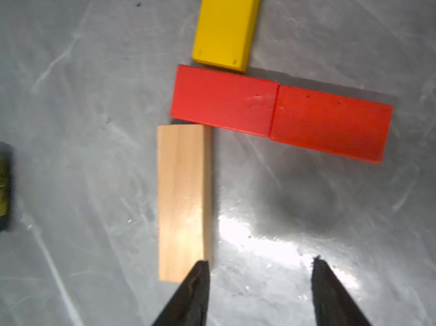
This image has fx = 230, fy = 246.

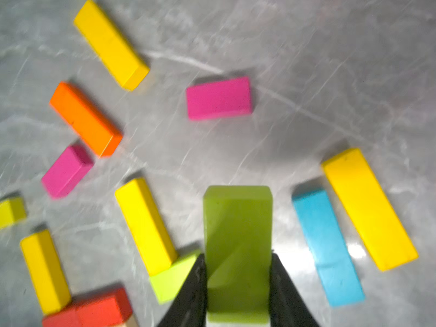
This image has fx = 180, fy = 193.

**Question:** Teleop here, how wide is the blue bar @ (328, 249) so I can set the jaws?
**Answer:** 28 mm

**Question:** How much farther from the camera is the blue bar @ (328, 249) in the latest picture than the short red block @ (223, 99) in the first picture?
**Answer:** 21 mm

